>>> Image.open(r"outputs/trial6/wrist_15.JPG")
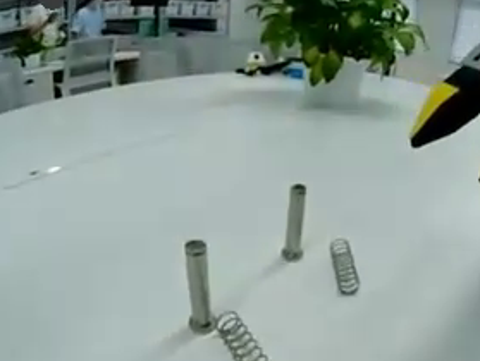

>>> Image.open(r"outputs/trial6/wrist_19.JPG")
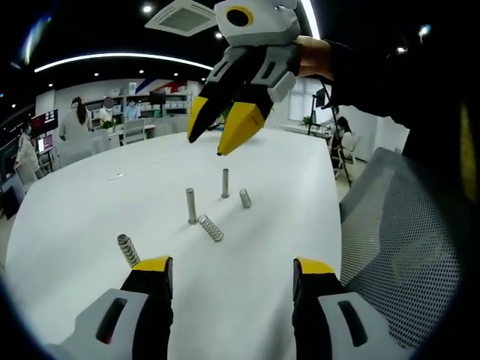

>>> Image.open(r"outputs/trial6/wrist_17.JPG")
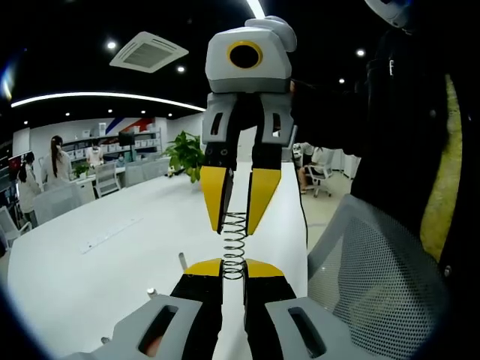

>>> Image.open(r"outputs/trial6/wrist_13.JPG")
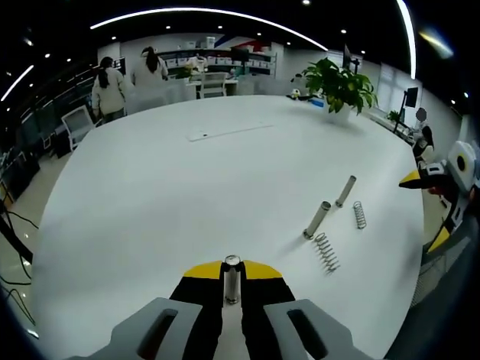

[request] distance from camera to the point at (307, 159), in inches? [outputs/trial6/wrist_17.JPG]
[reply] 117.1
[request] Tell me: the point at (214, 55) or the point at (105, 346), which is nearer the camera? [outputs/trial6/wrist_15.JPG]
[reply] point at (105, 346)
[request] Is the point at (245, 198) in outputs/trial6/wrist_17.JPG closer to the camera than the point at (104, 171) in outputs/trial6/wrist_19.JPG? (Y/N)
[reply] N
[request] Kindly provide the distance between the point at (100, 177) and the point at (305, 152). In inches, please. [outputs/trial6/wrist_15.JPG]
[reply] 11.2
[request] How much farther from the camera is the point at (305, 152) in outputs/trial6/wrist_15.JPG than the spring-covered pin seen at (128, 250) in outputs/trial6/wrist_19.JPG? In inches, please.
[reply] 15.6
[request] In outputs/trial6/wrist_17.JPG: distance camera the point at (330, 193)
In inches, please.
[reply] 110.9
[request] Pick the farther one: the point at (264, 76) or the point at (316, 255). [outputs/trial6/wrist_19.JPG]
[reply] point at (316, 255)
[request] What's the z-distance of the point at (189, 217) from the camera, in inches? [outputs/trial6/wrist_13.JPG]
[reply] 8.1
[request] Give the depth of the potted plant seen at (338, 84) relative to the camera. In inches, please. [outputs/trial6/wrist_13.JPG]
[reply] 20.9
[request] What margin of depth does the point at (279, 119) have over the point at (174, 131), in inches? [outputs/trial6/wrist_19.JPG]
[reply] 121.4
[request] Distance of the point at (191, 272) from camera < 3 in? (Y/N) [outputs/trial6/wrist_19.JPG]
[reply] N
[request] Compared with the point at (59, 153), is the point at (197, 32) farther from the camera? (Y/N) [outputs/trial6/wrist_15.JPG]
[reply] Y
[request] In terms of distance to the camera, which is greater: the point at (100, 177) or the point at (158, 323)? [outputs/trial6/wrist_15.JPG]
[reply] point at (100, 177)
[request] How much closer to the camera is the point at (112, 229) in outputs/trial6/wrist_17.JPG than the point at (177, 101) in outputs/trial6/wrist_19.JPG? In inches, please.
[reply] 193.9
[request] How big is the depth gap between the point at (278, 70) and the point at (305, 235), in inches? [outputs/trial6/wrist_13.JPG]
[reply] 200.7
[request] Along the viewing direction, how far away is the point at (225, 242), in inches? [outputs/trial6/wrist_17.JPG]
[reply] 15.5
